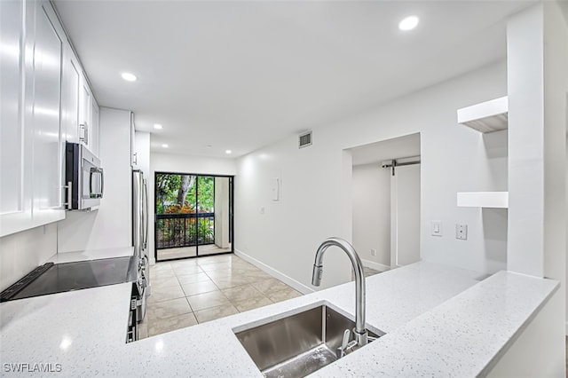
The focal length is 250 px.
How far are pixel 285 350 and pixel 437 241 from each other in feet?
5.39

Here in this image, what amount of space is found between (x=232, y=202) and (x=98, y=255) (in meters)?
4.17

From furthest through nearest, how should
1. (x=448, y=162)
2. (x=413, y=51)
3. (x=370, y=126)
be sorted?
(x=370, y=126) → (x=448, y=162) → (x=413, y=51)

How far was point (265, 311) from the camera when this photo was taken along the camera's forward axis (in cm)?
114

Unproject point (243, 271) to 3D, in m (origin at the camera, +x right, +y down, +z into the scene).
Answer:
(-0.78, 1.60, 4.89)

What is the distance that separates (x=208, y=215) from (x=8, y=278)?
16.7 ft

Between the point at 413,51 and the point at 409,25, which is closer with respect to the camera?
the point at 409,25

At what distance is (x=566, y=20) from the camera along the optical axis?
5.08 feet

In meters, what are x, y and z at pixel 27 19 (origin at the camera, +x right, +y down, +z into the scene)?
(-1.00, -0.66, 0.99)

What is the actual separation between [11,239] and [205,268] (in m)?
3.82

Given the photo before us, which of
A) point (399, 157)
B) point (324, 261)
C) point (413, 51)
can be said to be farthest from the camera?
point (399, 157)

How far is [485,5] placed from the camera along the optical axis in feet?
4.33

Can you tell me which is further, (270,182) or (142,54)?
(270,182)

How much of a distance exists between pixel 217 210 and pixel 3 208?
613cm

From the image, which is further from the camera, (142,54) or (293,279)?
(293,279)

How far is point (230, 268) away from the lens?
512cm

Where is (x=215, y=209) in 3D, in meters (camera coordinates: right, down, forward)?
(-1.87, 0.57, 6.88)

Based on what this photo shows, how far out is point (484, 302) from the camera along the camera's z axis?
3.49 feet

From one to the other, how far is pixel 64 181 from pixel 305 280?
3.17 meters

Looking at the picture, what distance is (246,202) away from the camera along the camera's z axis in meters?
5.83

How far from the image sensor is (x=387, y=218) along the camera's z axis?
4762 mm

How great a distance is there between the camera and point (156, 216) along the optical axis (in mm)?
5812

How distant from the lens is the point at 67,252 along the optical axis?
252 cm
